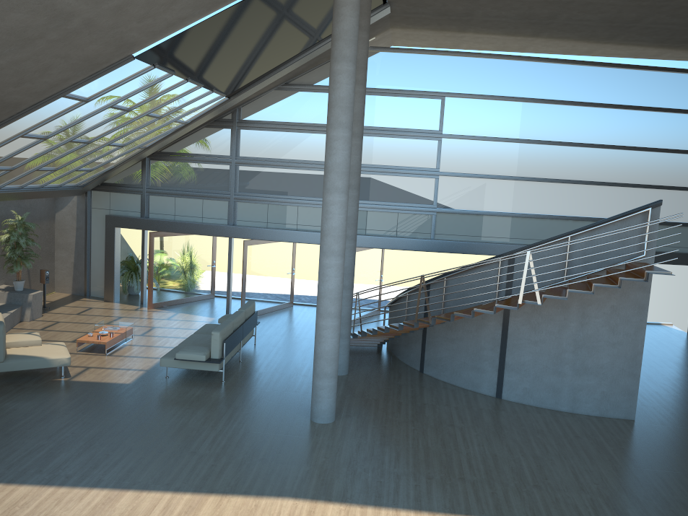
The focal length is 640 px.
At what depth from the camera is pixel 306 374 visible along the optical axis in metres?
11.9

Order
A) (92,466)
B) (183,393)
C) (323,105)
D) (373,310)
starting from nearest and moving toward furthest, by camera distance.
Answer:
(92,466) < (183,393) < (323,105) < (373,310)

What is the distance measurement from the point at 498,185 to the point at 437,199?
59.3 inches

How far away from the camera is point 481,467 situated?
28.0ft

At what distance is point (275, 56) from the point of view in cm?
1253

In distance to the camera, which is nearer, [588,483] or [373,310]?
[588,483]

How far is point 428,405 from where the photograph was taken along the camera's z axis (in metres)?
10.7

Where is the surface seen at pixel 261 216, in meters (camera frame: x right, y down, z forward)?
(-2.04, -1.02, 15.85)

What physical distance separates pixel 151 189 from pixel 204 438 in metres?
9.06

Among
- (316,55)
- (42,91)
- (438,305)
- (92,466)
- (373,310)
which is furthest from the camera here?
(373,310)

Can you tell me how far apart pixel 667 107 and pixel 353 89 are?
10.1m

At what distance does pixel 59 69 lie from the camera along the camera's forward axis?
8.56 m

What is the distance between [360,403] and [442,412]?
1.35 meters

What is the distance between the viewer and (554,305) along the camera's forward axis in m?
10.6

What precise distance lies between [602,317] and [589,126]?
6.69 m

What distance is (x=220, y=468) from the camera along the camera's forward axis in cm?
808

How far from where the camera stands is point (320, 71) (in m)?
15.2

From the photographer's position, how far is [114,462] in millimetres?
8075

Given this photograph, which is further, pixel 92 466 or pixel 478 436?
pixel 478 436

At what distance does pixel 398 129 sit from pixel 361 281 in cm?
386

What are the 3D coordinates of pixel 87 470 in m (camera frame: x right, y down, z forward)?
(-3.10, 2.58, 7.82)

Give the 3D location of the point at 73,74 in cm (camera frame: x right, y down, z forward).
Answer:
(-378, -257, 896)

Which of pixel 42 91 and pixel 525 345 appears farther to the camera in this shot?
pixel 525 345
